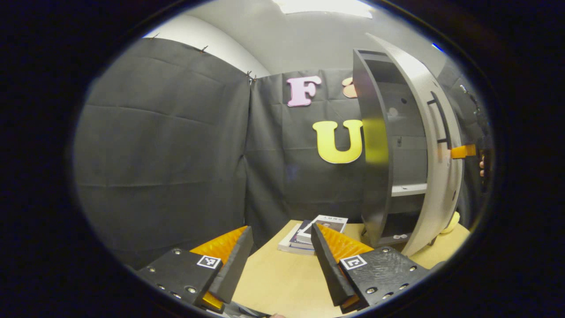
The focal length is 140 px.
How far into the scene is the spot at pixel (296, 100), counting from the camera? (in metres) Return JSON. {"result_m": 0.293}
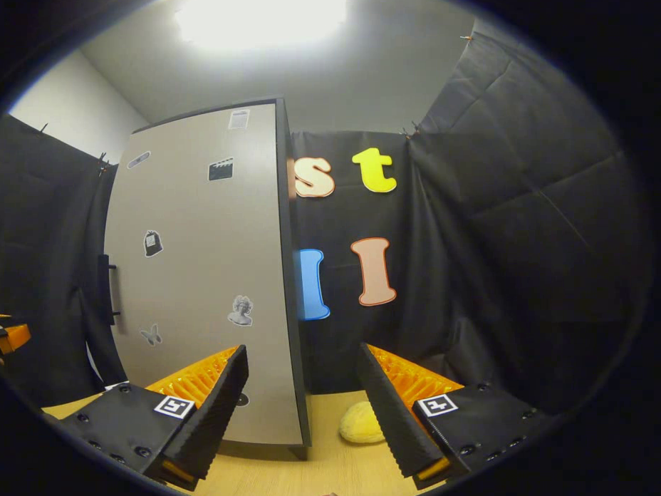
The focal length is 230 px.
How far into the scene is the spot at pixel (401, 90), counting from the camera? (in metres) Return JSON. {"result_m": 1.122}
